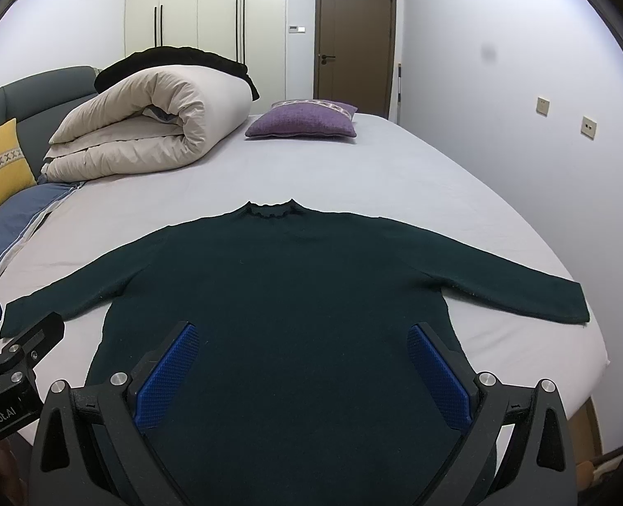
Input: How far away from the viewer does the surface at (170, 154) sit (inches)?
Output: 25.0 in
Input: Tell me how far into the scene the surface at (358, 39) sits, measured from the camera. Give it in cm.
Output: 223.0 cm
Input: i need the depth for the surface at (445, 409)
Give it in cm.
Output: 7.6 cm
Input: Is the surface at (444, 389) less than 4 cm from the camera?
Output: No
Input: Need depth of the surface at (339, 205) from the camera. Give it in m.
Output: 0.498 m
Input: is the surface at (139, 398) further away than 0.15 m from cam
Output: No
